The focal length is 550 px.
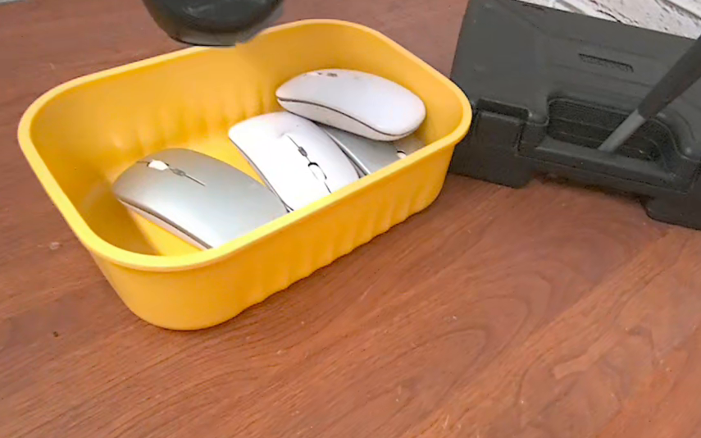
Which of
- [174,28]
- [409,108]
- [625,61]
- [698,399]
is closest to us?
[174,28]

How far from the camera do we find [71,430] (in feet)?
0.87

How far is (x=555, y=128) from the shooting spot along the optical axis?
1.322 ft

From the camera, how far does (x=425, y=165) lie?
1.090 ft

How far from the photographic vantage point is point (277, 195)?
35.9 cm

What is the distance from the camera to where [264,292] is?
30.9 cm

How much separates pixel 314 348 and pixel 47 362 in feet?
0.42

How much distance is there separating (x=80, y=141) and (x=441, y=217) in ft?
0.75

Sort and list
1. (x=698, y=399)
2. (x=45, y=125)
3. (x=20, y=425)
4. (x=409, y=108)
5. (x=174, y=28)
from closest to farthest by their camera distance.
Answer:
(x=174, y=28)
(x=20, y=425)
(x=698, y=399)
(x=45, y=125)
(x=409, y=108)

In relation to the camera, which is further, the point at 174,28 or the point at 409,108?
the point at 409,108

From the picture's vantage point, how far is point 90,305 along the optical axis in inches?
12.29

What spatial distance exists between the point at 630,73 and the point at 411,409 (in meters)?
0.32

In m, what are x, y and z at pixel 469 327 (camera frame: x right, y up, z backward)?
(0.070, -0.059, -0.314)

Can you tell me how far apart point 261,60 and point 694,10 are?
1.415 feet

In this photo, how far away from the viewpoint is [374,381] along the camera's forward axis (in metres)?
0.29

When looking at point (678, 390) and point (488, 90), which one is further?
point (488, 90)

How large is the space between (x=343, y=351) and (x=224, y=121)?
19.2cm

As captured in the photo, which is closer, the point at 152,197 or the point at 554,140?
the point at 152,197

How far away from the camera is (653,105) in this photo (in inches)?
13.33

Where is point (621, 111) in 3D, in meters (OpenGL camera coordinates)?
(0.199, 0.074, -0.388)

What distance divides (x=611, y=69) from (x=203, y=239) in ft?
1.08

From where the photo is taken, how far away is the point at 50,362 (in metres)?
0.29

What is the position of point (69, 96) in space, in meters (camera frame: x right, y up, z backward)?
(-0.161, 0.065, -0.349)
